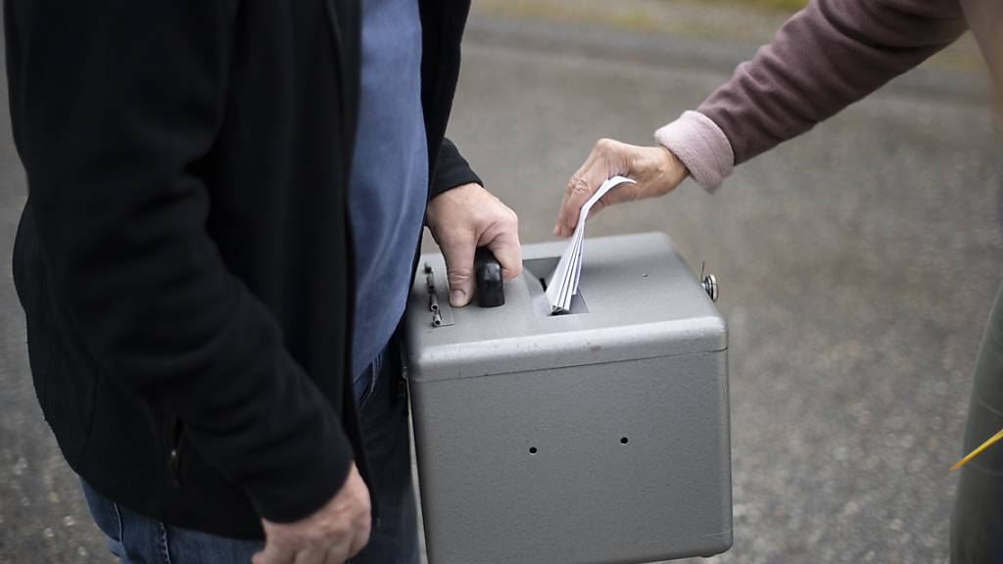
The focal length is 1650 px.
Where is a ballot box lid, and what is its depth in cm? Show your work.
Location: (592, 329)
Edges: (405, 332), (706, 296)
Size in the image = √((706 − 405)² + (332 − 296)²) = 303 px
Physical size ≈ 29.0 cm
Depth = focal length × physical size / size in the image = 1650 × 29.0 / 303 = 157.9 cm
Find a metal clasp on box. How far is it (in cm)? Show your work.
Location: (433, 301)
Edges: (425, 263), (445, 326)
Size in the image = √((445 − 425)² + (326 − 263)²) = 66 px
Physical size ≈ 6.4 cm
Depth = focal length × physical size / size in the image = 1650 × 6.4 / 66 = 160.0 cm
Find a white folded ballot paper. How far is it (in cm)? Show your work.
Location: (574, 255)
Edges: (550, 313), (613, 176)
Size in the image = √((613 − 550)² + (313 − 176)²) = 151 px
Physical size ≈ 14.9 cm
Depth = focal length × physical size / size in the image = 1650 × 14.9 / 151 = 162.8 cm
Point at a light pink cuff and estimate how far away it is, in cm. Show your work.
Location: (699, 148)
Edges: (674, 121), (726, 176)
Size in the image = √((726 − 674)² + (176 − 121)²) = 76 px
Physical size ≈ 8.4 cm
Depth = focal length × physical size / size in the image = 1650 × 8.4 / 76 = 182.4 cm
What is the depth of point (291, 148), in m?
1.293
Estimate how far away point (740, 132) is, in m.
1.836
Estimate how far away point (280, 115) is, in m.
1.272
